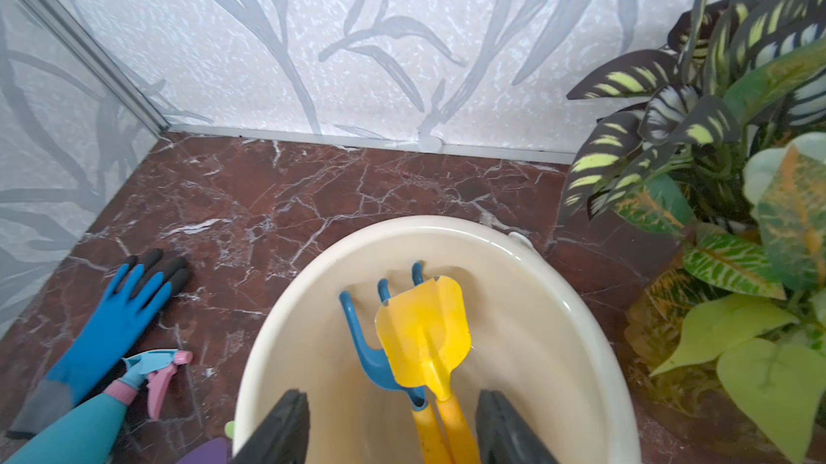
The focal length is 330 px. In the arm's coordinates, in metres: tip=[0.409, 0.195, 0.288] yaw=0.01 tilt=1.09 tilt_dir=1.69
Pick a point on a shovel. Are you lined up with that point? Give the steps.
Shovel: at (422, 331)
Going straight down, the gripper lands at: (446, 442)
Gap right in the image ≈ -0.009 m
Gap up in the image ≈ 0.067 m
Image right, in the arm's axes = (cos(yaw), sin(yaw)) = (cos(0.01), sin(0.01)) = (1.000, 0.010)
Image up, in the arm's axes = (-sin(yaw), cos(yaw)) = (-0.010, 1.000)
Move = gap right × image right + gap up × image up = -0.009 × (1.000, 0.010) + 0.067 × (-0.010, 1.000) = (-0.010, 0.067) m
Goal = tip + move = (0.409, 0.195) + (-0.010, 0.067) = (0.399, 0.262) m
Length of the move = √((-0.010)² + 0.067²) = 0.068 m
Lined up (within 0.02 m)? 0.068 ≥ 0.02, so no
